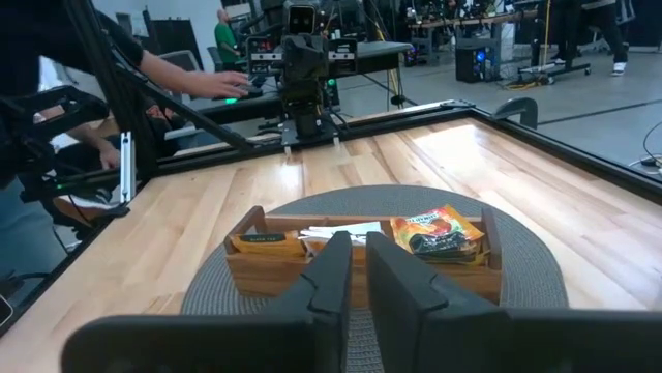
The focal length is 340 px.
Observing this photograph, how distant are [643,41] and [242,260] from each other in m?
6.632

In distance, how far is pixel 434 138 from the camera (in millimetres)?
669

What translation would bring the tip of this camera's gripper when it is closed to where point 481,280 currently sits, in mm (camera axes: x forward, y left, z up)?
(142, -105, -50)

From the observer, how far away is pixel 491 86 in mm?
4616

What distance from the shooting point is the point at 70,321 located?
13.84 inches

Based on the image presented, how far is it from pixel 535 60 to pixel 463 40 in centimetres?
100.2

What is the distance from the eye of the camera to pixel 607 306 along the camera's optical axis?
0.862ft

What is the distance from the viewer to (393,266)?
0.081 meters

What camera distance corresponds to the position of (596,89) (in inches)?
143.32

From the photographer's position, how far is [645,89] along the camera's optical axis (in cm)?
336.2

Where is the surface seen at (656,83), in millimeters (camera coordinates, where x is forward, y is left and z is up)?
(3476, -3422, 1098)

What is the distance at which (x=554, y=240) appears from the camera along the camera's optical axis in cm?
34.1

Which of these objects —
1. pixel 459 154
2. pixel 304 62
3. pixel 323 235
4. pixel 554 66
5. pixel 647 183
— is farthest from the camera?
pixel 554 66

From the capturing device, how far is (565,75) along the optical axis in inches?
175.75

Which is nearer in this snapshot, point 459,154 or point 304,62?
point 304,62

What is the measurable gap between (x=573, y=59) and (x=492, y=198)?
17.259 ft

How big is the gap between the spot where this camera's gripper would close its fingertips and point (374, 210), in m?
0.346

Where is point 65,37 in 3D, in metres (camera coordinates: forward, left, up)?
(0.681, 0.539, 0.309)

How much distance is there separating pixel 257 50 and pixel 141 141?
1.174 feet

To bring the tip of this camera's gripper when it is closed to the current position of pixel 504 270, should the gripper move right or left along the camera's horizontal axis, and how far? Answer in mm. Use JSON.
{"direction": "right", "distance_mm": 154}

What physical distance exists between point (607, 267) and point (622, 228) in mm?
73

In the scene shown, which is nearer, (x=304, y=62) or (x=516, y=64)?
(x=304, y=62)

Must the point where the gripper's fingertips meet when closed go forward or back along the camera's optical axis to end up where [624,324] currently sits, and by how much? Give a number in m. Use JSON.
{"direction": "back", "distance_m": 0.073}

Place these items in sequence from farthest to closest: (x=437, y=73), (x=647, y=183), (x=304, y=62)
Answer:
(x=437, y=73) > (x=304, y=62) > (x=647, y=183)

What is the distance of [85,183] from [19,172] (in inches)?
4.90

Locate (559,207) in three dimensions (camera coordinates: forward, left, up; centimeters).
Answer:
(39.1, -27.1, -2.2)

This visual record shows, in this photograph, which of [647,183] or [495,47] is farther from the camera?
[495,47]
